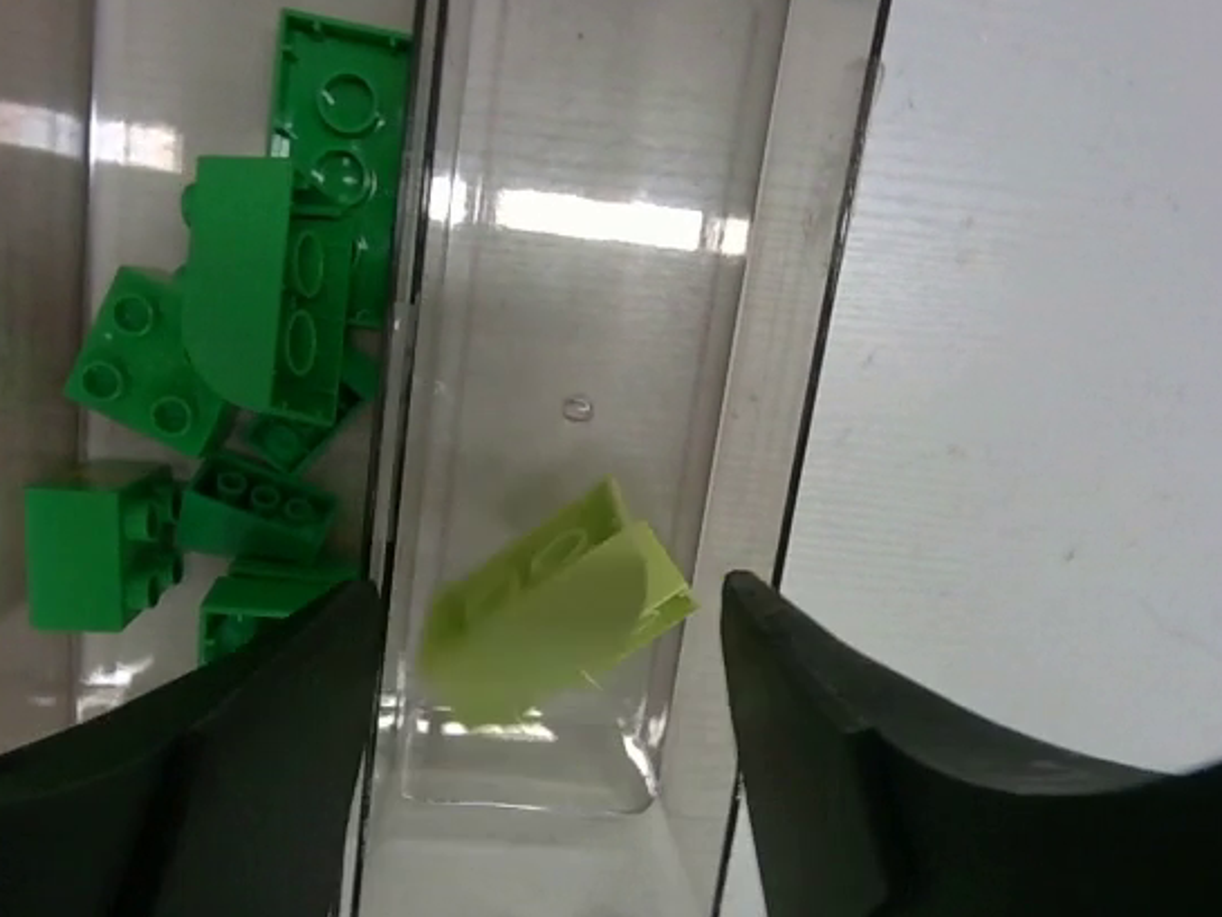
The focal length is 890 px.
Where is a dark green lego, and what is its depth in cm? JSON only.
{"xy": [99, 523], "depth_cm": 18.5}
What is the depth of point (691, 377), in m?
0.225
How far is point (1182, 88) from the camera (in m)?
0.222
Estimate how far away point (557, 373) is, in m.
0.222
